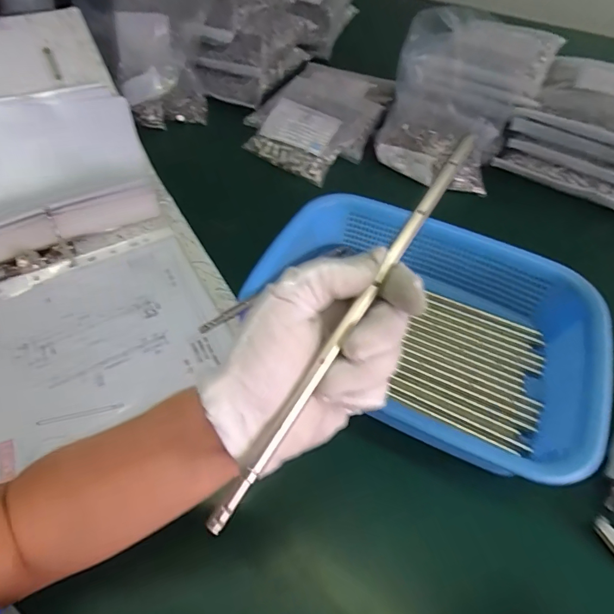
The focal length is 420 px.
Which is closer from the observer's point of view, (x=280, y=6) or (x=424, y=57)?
(x=424, y=57)

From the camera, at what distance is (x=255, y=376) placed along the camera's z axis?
0.606 feet

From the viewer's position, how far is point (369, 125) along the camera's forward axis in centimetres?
57.2

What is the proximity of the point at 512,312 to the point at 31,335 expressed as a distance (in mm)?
477

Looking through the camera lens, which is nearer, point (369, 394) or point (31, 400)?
point (369, 394)

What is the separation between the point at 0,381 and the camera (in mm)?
374

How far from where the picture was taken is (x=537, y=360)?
16.25 inches

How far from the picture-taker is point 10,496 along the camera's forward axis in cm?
25.7

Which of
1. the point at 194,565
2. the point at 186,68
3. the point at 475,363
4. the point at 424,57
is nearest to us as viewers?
the point at 194,565

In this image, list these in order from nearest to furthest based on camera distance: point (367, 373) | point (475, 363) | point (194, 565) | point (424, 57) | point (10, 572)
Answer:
point (367, 373) < point (10, 572) < point (194, 565) < point (475, 363) < point (424, 57)

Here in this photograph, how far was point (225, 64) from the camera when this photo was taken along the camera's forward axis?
23.73 inches

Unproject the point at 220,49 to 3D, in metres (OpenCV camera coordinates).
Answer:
(-0.132, -0.393, 0.588)

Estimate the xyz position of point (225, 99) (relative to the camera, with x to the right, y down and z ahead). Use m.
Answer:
(-0.131, -0.331, 0.626)

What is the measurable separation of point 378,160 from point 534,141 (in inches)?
7.79

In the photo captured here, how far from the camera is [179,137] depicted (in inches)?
24.56

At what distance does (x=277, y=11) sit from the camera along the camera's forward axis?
23.80 inches

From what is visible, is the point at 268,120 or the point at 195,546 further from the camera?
the point at 268,120

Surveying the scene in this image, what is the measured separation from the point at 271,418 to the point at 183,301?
0.271 m

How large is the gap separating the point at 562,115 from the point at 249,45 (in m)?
0.435

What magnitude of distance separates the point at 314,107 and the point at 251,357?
1.610 feet

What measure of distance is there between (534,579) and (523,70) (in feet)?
1.684

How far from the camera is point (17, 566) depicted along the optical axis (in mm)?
252

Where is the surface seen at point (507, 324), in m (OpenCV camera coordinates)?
(0.201, 0.014, 0.437)
